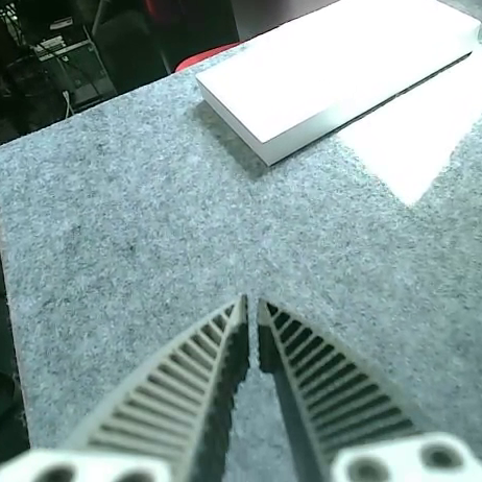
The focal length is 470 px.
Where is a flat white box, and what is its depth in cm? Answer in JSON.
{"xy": [339, 59], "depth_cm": 34.0}
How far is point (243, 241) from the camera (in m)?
0.280
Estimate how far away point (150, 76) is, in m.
1.563
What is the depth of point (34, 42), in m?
1.255
